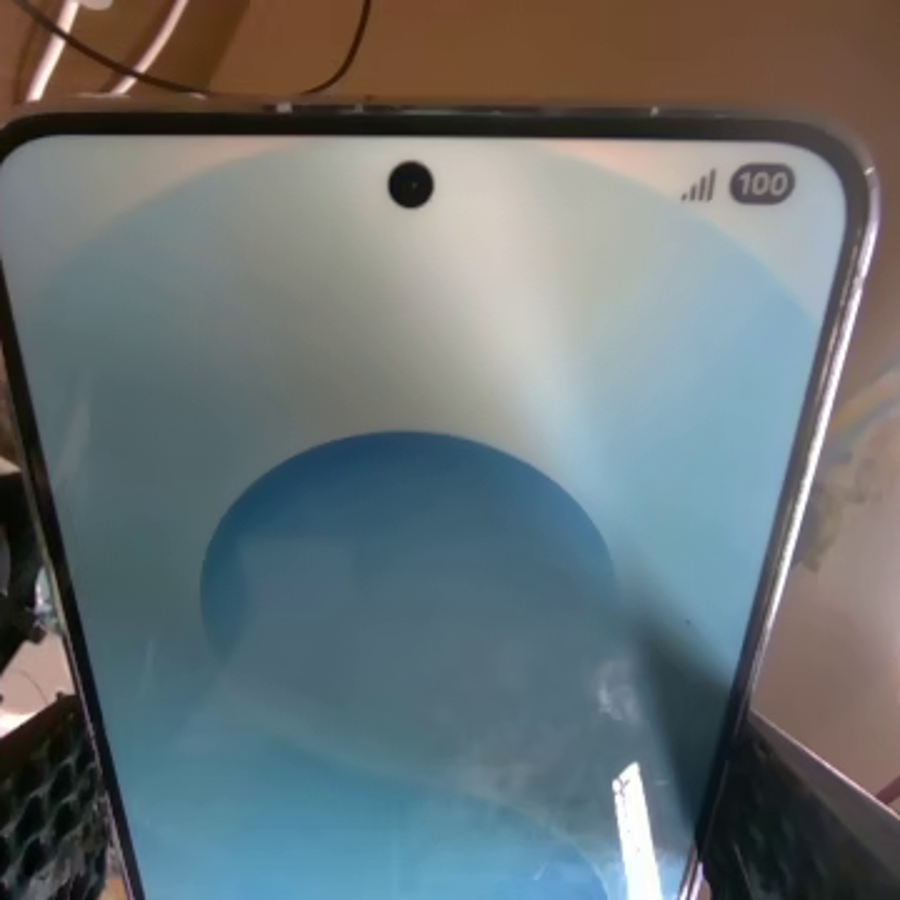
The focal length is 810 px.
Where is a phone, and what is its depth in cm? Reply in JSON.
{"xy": [423, 346], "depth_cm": 6.8}
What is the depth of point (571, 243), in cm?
6.5
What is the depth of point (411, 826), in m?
0.09
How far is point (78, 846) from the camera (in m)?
0.09
